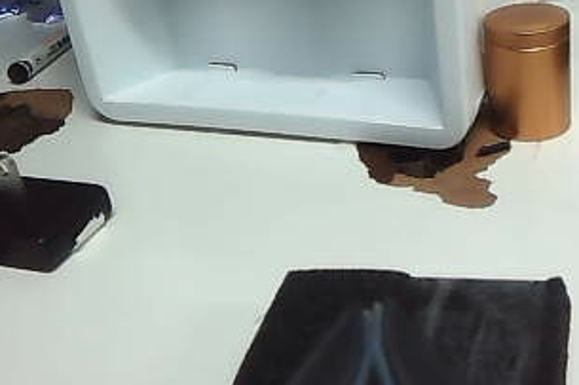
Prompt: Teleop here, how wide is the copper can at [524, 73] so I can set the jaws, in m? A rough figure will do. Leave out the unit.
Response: 0.05

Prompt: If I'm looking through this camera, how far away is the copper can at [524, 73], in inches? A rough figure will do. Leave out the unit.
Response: 18

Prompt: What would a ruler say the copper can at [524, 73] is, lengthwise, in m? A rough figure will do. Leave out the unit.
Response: 0.08

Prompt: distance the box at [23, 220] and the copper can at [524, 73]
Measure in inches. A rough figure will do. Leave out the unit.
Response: 10

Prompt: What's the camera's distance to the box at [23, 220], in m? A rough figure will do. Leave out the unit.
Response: 0.42

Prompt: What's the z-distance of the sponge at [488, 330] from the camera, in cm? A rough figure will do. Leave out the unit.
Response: 29

